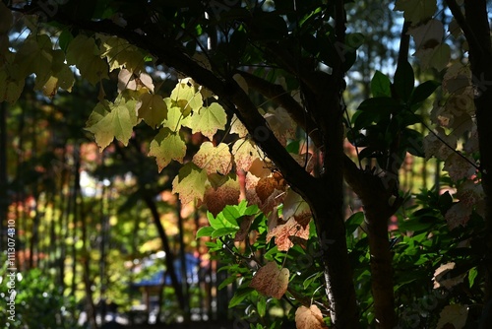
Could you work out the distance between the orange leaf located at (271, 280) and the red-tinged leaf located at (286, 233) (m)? ~0.12 m
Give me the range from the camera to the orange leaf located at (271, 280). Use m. ~2.34 m
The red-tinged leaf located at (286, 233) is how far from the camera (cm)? ~239 cm
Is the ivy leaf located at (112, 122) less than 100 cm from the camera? no
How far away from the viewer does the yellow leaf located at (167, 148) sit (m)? ~2.43 m
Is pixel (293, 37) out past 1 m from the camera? yes
